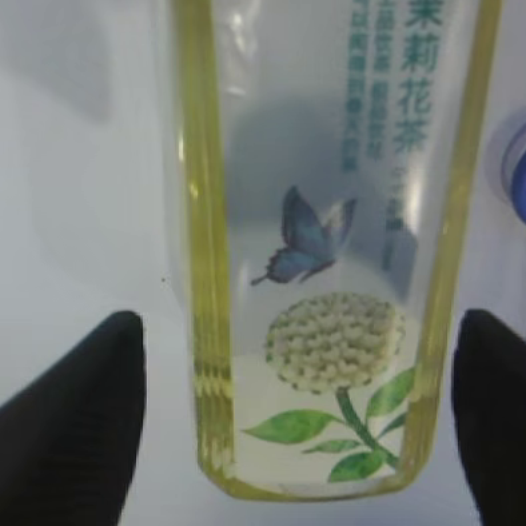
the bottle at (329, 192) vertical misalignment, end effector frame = up: 3 centimeters
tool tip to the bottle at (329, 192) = 3 centimeters
